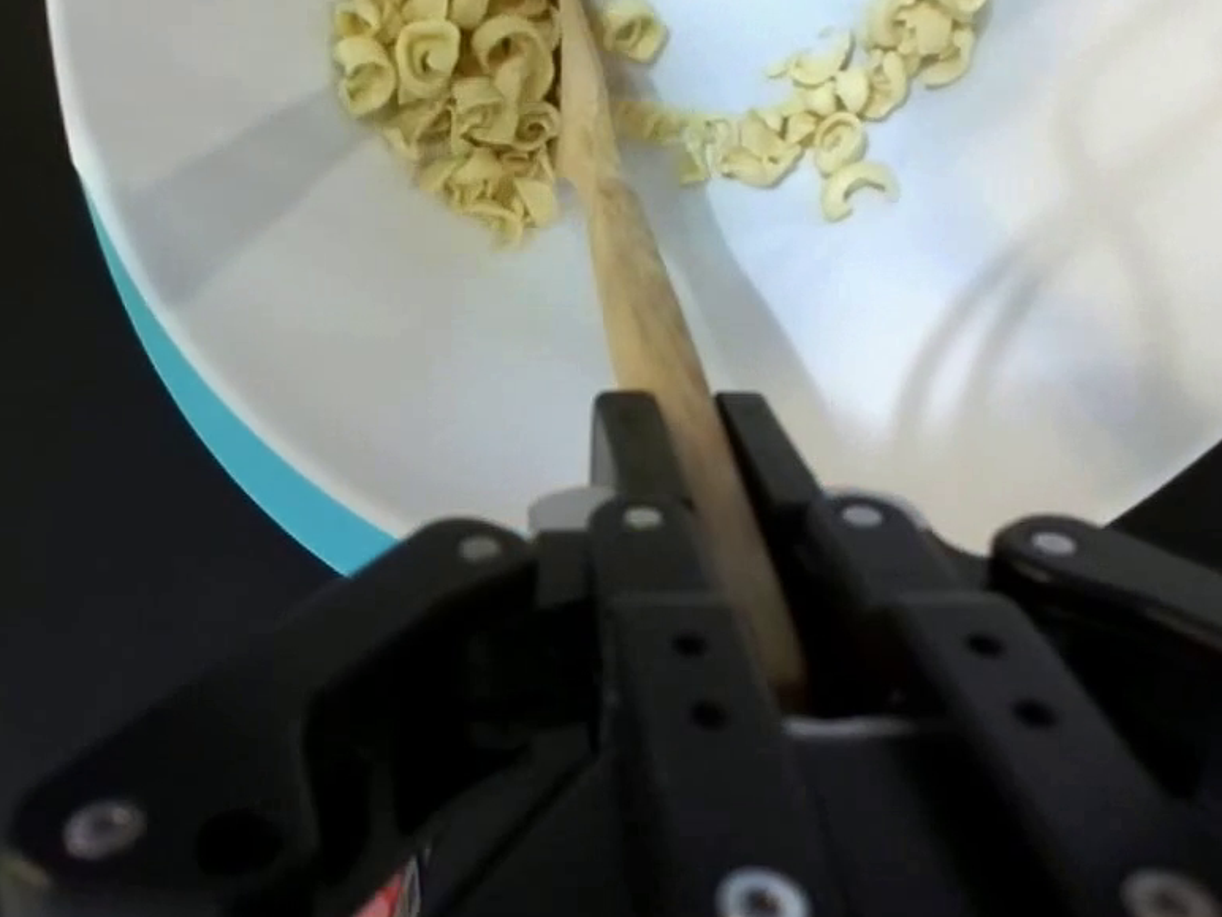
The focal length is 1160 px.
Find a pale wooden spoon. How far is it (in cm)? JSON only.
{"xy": [656, 361], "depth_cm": 17.7}
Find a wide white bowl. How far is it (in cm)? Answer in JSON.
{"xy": [1007, 341], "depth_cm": 29.2}
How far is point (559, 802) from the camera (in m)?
0.090
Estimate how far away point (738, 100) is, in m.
0.364
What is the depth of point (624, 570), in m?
0.118
